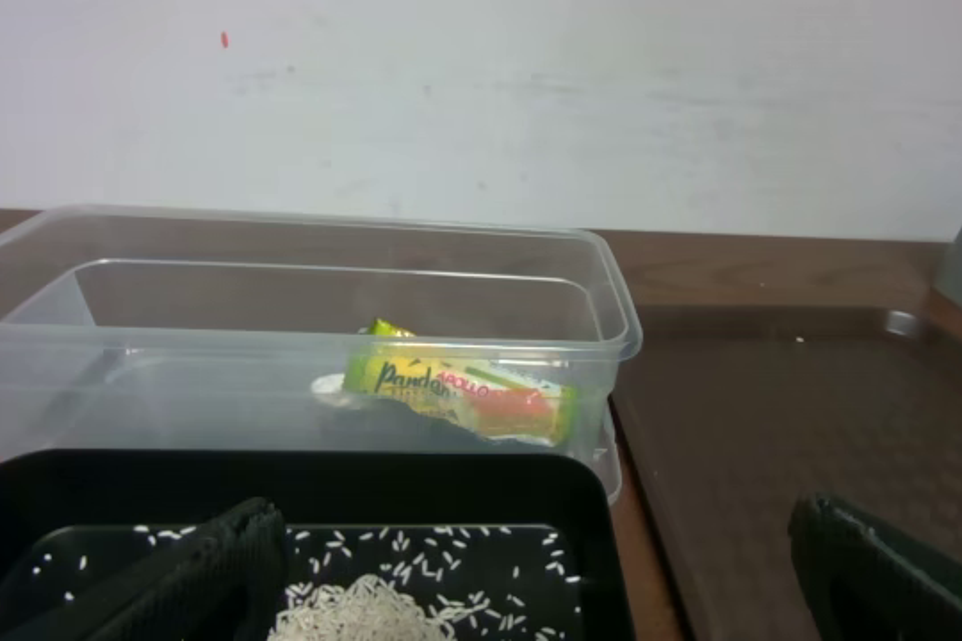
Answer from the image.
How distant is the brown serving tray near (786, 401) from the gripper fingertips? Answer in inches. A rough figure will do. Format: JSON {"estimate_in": 13}
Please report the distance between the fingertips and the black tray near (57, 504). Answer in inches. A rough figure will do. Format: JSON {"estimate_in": 11}
